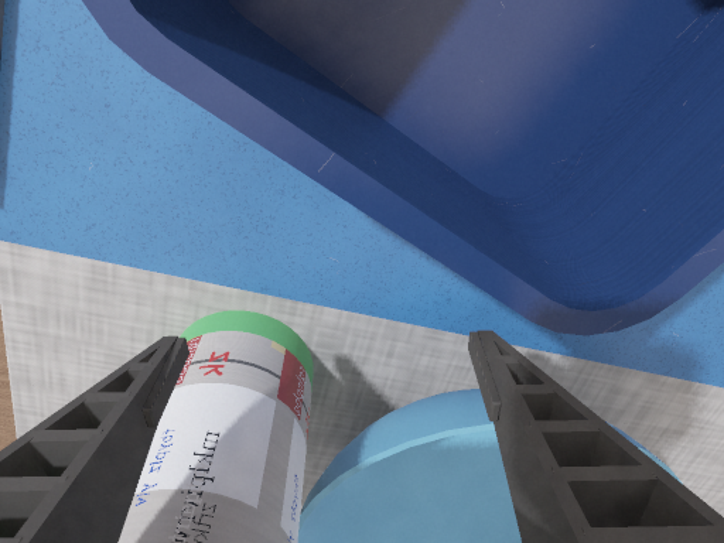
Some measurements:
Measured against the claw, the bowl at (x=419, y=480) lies right.
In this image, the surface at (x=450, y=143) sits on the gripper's right.
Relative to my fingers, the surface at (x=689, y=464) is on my right.
